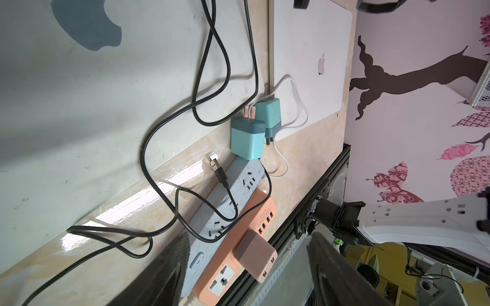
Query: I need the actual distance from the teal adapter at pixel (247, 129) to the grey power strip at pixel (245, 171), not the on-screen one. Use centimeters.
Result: Approximately 5.4 centimeters.
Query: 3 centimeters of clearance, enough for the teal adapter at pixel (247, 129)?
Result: No.
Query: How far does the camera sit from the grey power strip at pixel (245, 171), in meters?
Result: It's roughly 0.228 meters from the lens.
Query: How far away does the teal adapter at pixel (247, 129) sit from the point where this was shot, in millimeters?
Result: The depth is 209 millimeters.
